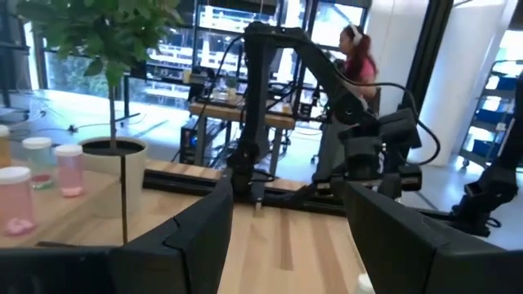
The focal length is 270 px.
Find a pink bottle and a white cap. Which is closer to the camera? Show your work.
Pink bottle: pixel (17, 215), depth: about 25.4 cm
White cap: pixel (37, 142), depth: about 31.8 cm
Comparison: 25.4 < 31.8
Closer: pink bottle
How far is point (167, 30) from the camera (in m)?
0.482
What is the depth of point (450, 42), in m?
3.652
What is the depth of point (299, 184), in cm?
80.9
